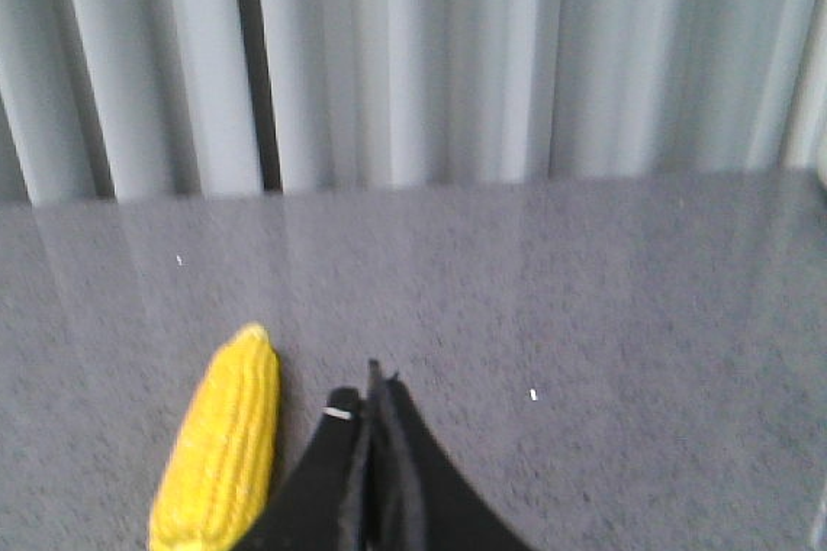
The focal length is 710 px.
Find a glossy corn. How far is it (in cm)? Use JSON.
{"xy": [212, 492], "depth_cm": 32.7}
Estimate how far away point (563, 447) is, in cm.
40.2
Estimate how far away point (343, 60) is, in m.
0.702
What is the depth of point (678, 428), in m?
0.410
